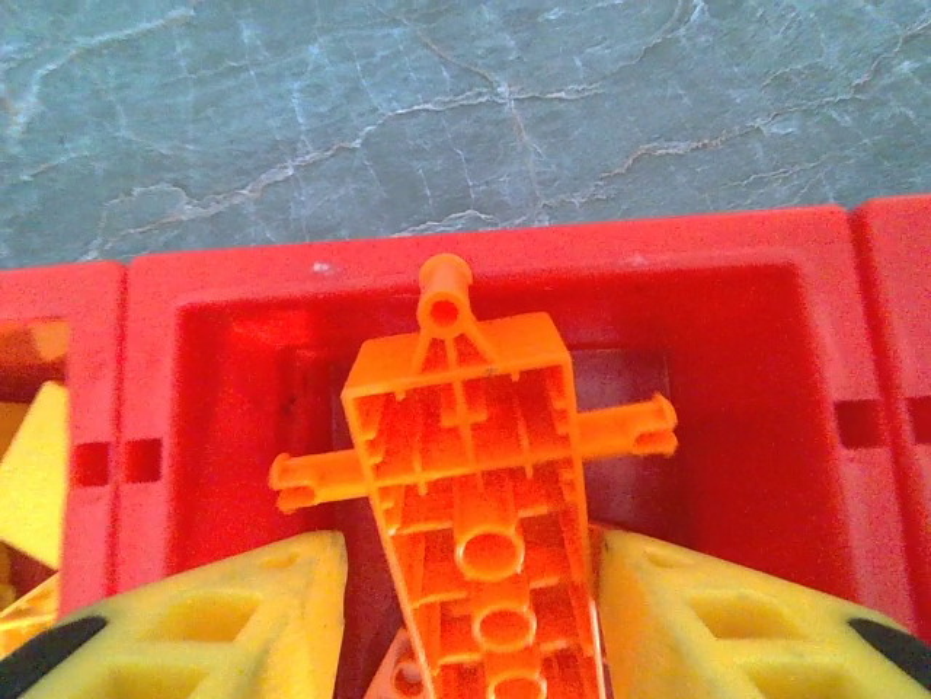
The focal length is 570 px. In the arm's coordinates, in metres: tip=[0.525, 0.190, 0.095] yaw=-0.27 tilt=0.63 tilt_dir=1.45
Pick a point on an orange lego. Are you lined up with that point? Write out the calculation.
Orange lego: pixel (466, 436)
Going straight down, the gripper lands at: (473, 558)
Gap right in the picture ≈ 0.001 m
Gap up in the picture ≈ 0.020 m
Picture right, in the arm's axes = (cos(yaw), sin(yaw)) = (cos(-0.27), sin(-0.27)) = (0.964, -0.267)
Picture up, in the arm's axes = (-sin(yaw), cos(yaw)) = (0.267, 0.964)
Move = gap right × picture right + gap up × picture up = 0.001 × (0.964, -0.267) + 0.020 × (0.267, 0.964) = (0.006, 0.019) m
Target = tip + move = (0.525, 0.190) + (0.006, 0.019) = (0.531, 0.209) m
Distance to move = √(0.006² + 0.019²) = 0.01992 m
Lined up (within 0.02 m)? 0.01992 < 0.02, so yes
